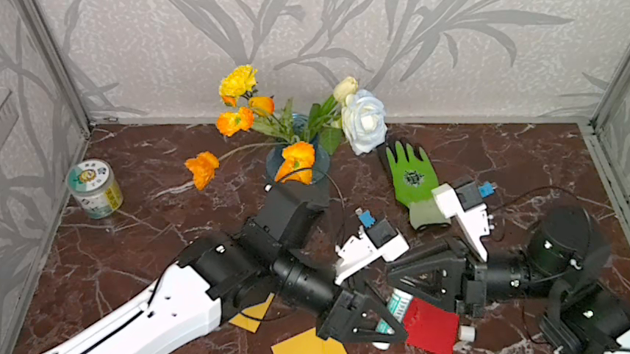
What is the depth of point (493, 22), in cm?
108.7
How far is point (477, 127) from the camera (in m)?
1.231
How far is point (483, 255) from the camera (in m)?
0.597
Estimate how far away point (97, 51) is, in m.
1.126
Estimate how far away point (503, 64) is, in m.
1.168
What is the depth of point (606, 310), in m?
0.570
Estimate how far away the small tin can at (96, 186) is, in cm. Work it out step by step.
Endpoints: (78, 161), (114, 212)
Real size ≈ 11.9 cm
Size in pixels = √((114 − 78)² + (212 − 161)²) = 62 px
Focal length ≈ 540 px
Distance = focal length × real size ÷ size in pixels = 540 × 11.9 ÷ 62 = 103.6 cm
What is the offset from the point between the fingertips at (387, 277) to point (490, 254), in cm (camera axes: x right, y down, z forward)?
11.2, -3.0, -2.6
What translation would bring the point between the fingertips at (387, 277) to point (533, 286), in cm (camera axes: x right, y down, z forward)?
15.9, 0.5, -2.6
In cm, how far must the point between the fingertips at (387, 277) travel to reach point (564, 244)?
19.3
